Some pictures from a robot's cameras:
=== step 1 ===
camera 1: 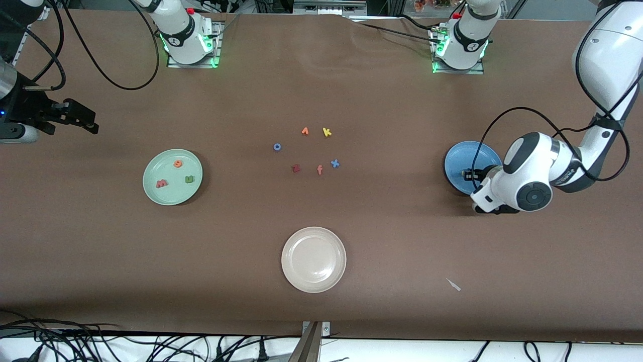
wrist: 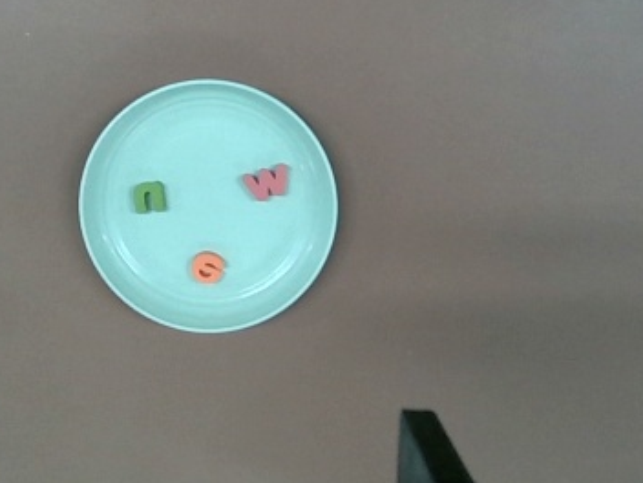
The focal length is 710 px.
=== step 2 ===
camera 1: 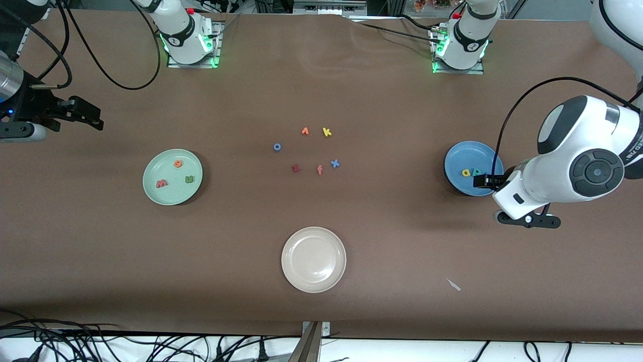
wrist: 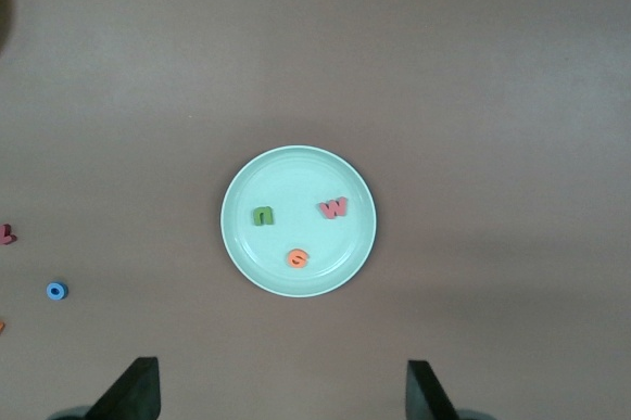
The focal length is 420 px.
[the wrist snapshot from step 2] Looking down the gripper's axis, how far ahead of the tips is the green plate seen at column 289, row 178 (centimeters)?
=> Along the gripper's pointing direction, the green plate seen at column 289, row 178 lies ahead of the fingertips by 39.1 cm.
